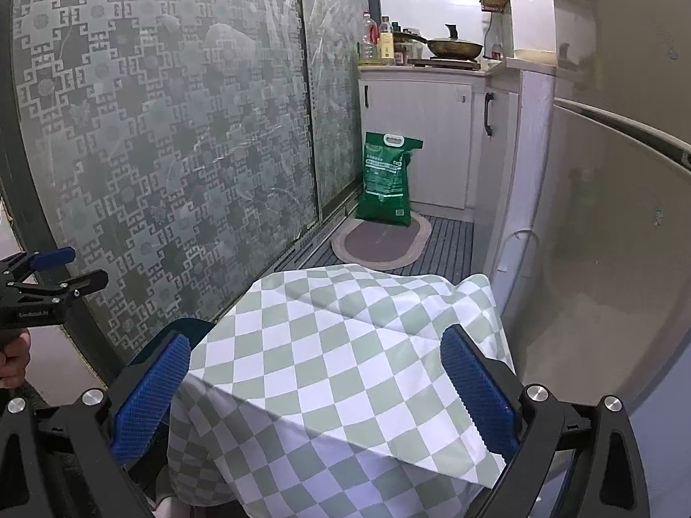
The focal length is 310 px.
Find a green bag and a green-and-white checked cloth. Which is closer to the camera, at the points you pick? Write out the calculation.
Green bag: at (386, 154), depth ≈ 138.9 cm
Green-and-white checked cloth: at (319, 409), depth ≈ 23.2 cm
Compare the depths: 23.2 < 138.9
Closer: green-and-white checked cloth
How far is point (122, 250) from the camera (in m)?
0.51
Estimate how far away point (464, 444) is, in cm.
17.9
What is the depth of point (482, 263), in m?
0.65
